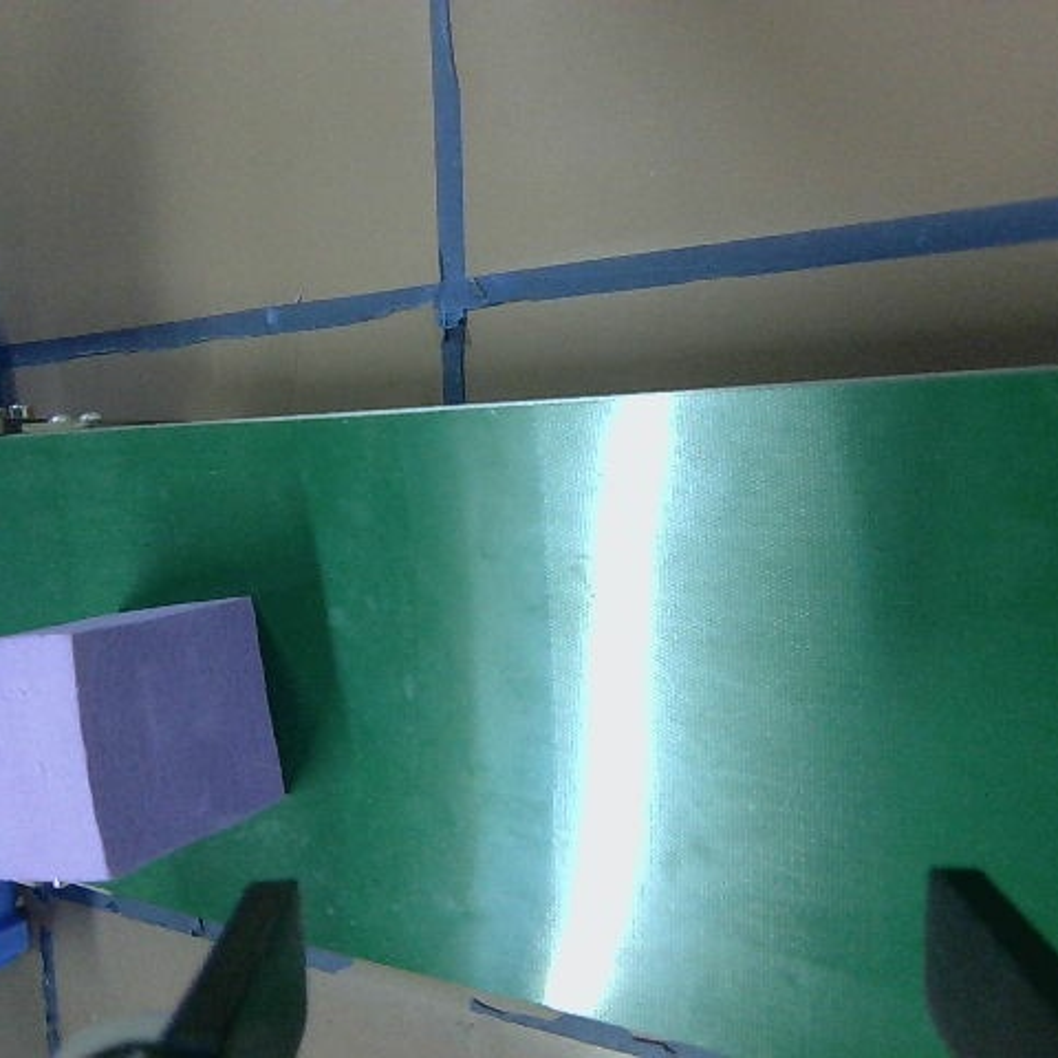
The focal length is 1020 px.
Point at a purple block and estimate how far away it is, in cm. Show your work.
Position in the image: (111, 732)
Opposite edges: (90, 620), (134, 872)
Size in pixels = sqrt((134 - 90)^2 + (872 - 620)^2) = 256 px
Physical size ≈ 6.2 cm
Distance from the camera = focal length * physical size / size in pixels = 1020 * 6.2 / 256 = 24.7 cm
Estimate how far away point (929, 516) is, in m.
0.201
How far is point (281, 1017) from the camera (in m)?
0.133
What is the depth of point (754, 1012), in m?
0.226
